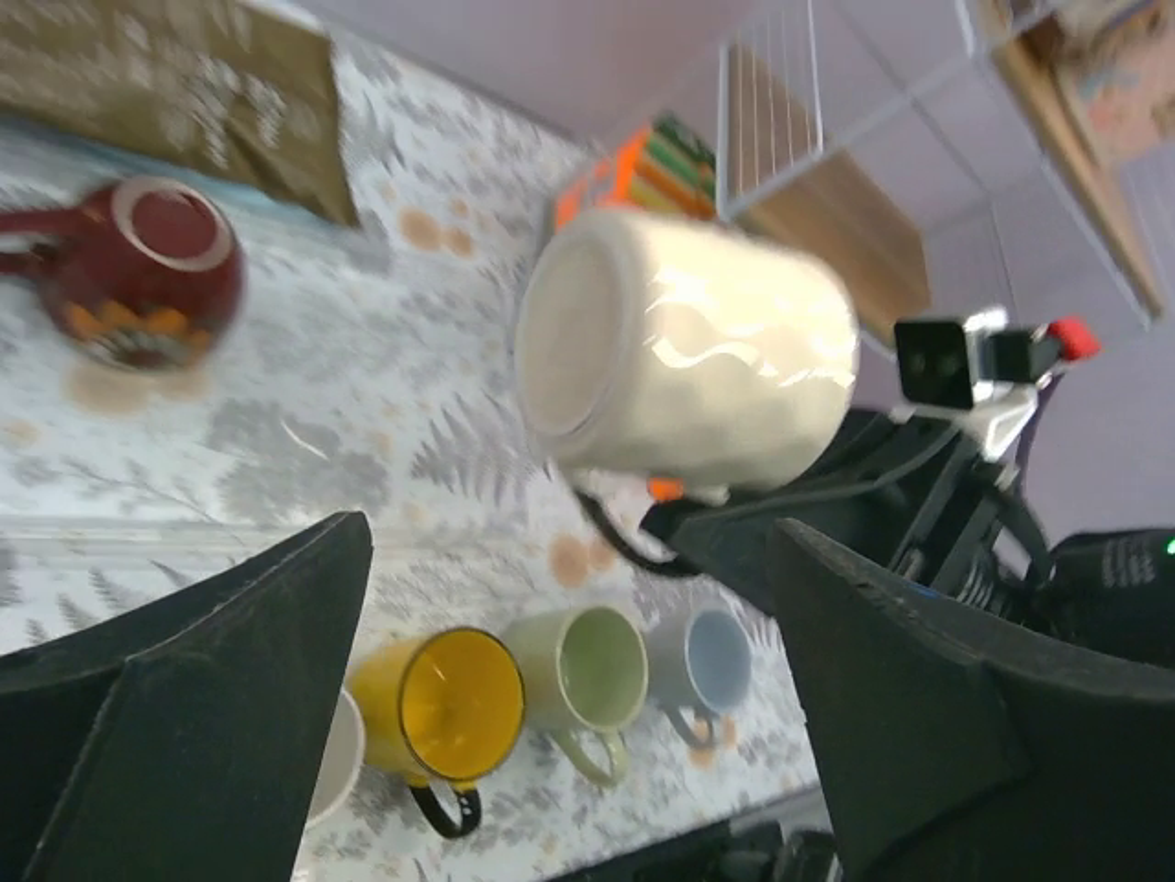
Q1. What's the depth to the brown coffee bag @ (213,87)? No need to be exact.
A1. 46 centimeters

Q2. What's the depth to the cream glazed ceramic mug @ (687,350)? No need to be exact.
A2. 20 centimeters

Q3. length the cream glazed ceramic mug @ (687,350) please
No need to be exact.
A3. 11 centimeters

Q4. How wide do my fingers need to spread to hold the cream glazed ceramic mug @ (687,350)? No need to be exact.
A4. 8 centimeters

